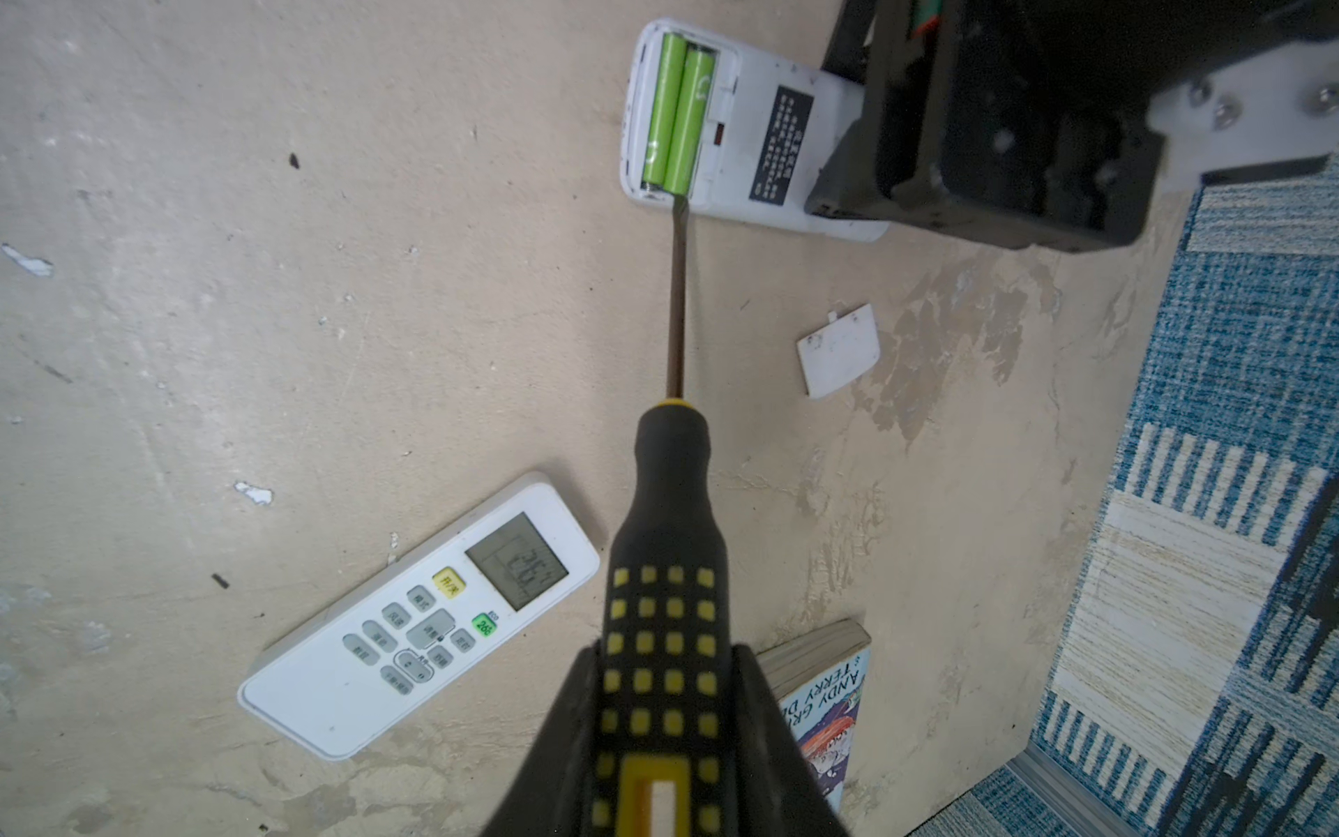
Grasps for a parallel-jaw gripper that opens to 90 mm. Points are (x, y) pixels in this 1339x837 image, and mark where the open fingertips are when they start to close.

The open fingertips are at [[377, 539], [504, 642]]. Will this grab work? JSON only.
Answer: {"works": true}

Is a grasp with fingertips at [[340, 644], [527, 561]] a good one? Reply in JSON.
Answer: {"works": false, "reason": "too_narrow"}

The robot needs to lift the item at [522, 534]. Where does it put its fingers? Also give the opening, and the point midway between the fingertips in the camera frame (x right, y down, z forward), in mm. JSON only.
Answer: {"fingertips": [[319, 566], [435, 701]], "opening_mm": 82, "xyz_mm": [-115, 88, 195]}

